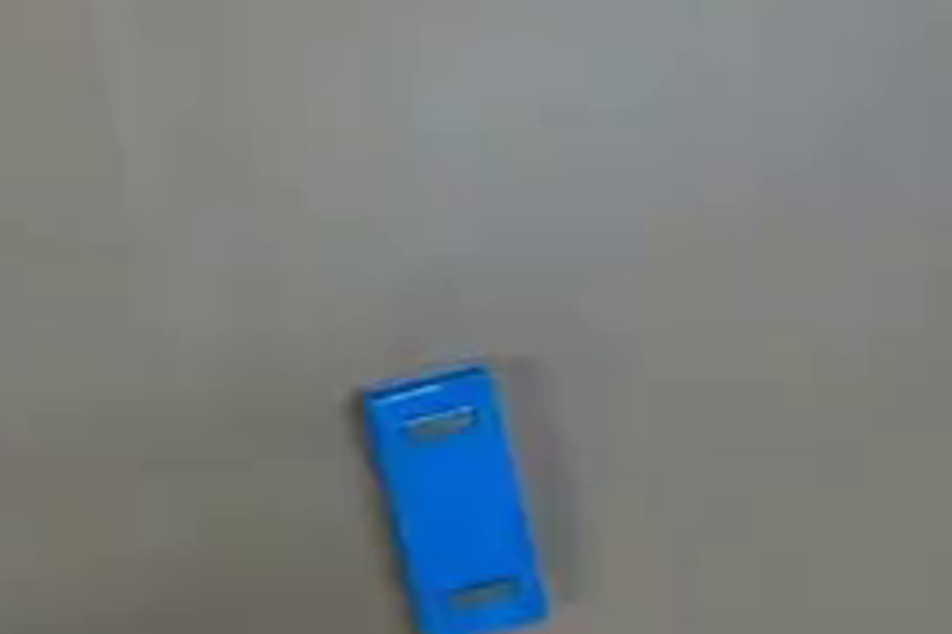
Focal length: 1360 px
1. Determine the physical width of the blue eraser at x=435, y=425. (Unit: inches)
2.1
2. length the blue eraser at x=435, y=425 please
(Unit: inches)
4.3
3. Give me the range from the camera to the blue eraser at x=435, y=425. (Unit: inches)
21.8
